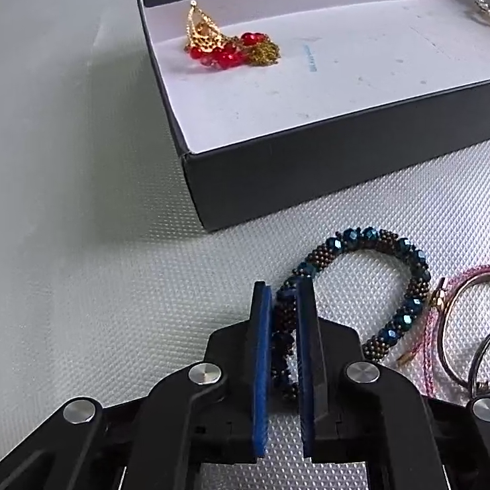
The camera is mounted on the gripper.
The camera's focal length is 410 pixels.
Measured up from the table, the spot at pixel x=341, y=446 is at 53 mm.
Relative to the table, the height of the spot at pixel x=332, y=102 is 0 mm.
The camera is 126 mm above the table.
